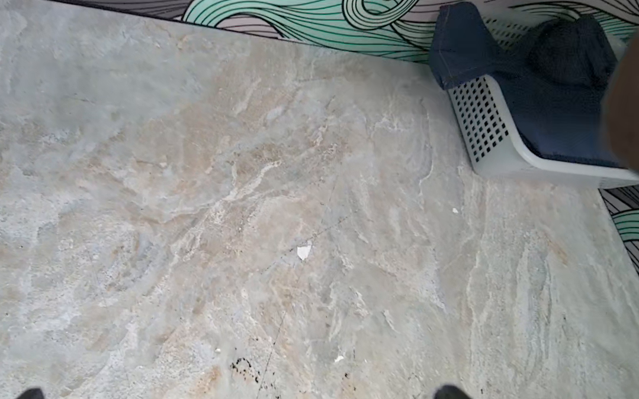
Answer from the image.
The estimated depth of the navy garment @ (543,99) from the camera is 63.3cm.
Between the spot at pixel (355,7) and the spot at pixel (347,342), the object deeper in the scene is the spot at pixel (355,7).
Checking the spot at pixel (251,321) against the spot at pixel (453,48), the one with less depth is the spot at pixel (251,321).
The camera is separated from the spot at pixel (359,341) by 46.7cm.
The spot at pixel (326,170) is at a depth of 53.7cm.
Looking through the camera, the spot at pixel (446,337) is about 52.3cm away.
